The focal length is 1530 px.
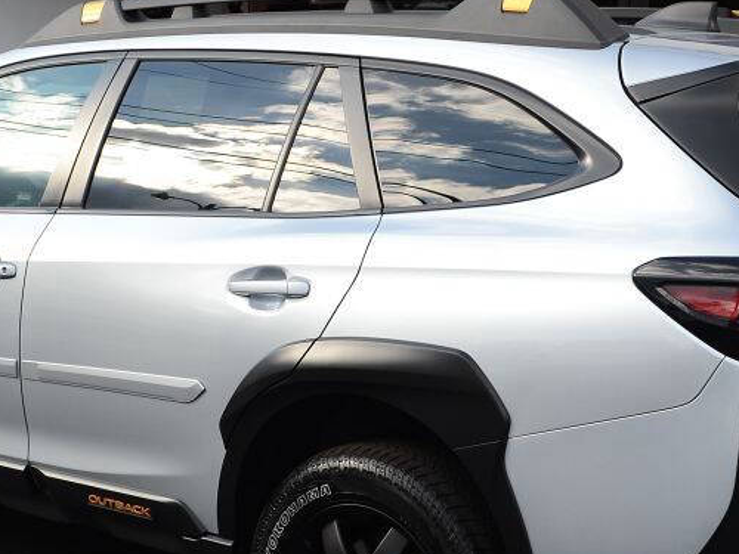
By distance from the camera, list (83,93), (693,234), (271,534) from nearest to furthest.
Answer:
(693,234)
(271,534)
(83,93)

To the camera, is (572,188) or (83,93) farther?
(83,93)

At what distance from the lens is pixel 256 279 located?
3761mm

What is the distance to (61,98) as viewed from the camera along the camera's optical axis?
4.50m

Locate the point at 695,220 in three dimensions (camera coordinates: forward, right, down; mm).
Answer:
(3196, 681, -117)

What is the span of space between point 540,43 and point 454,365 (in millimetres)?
824

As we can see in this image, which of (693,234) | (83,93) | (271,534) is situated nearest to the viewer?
(693,234)

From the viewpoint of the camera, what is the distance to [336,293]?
362cm

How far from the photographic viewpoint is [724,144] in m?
3.28

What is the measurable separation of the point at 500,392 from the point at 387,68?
0.95m

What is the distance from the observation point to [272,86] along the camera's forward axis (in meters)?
4.03

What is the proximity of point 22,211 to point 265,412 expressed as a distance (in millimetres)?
1142

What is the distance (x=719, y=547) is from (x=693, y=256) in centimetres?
60

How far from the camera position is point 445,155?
11.9 ft

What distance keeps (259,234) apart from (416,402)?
676 mm

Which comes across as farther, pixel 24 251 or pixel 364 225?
pixel 24 251

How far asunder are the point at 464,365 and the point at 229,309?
28.5 inches

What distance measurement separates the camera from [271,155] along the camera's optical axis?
3.95 m

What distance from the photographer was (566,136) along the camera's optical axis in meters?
3.45

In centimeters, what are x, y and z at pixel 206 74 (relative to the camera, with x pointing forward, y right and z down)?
(418, -45, -55)

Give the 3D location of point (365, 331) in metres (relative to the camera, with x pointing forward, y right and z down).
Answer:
(3.53, -0.01, 0.13)

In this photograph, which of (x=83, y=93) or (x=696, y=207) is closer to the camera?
(x=696, y=207)

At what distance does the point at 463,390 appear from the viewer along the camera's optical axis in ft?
11.0
